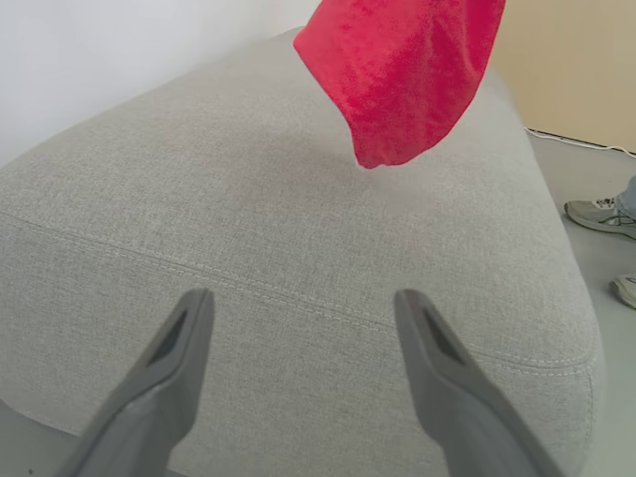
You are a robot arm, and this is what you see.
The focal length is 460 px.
From this vantage point, how far off is pixel (180, 99)?
Answer: Approx. 501 mm
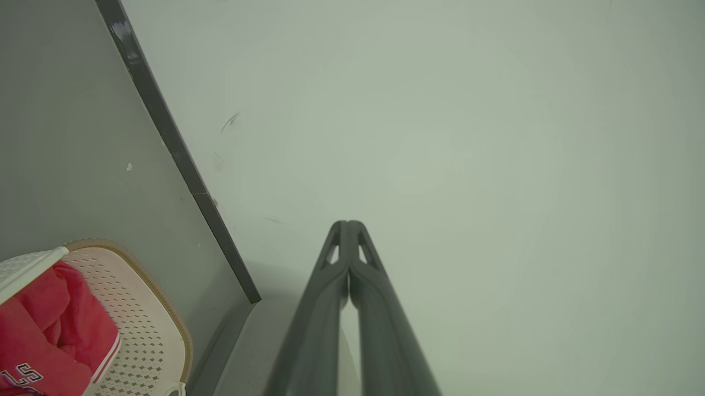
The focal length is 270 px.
From this vantage point, how far off is the basket located at (148, 324)?
Answer: Approx. 406 mm
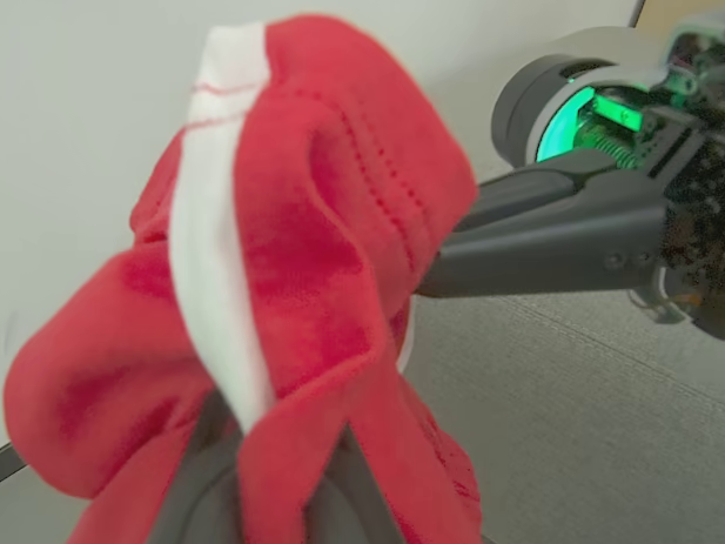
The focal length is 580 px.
From this vantage point, how far off is pixel (644, 424)?
Answer: Approx. 403 mm
